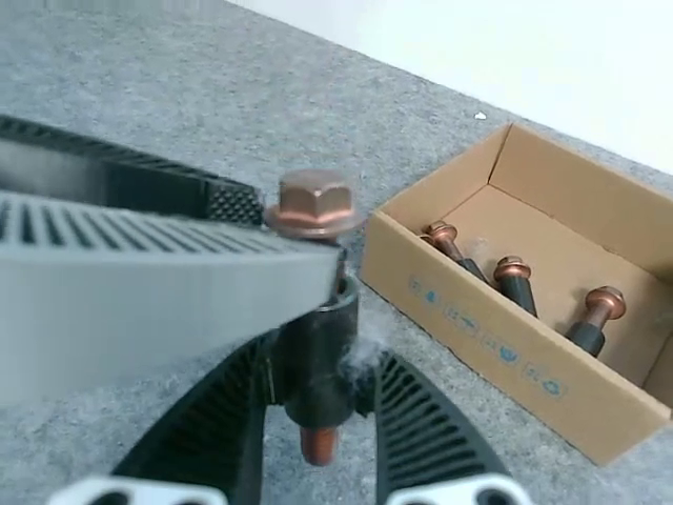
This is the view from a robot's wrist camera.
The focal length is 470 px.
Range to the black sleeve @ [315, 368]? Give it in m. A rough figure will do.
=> approx. 0.10 meters
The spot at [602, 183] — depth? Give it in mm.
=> approx. 295 millimeters
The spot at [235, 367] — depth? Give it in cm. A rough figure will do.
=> approx. 11 centimeters
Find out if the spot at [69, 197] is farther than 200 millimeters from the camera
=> no
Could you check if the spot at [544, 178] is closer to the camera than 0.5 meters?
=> yes
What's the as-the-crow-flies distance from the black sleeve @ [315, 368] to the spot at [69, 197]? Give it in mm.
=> approx. 67 millimeters
